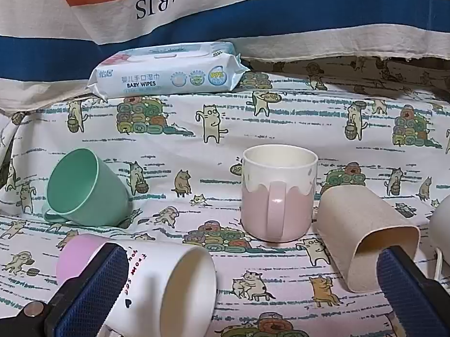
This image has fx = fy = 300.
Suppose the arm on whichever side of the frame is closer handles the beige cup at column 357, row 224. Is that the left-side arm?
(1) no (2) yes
1
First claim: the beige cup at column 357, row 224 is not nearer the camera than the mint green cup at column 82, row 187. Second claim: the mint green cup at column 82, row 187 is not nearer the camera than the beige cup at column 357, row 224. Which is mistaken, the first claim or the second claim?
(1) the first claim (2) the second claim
1
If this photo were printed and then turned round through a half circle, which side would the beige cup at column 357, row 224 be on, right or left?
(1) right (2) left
2
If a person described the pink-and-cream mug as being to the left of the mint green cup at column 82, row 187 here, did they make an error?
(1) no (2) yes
2
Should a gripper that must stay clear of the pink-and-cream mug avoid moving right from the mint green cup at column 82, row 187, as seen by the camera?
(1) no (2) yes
2
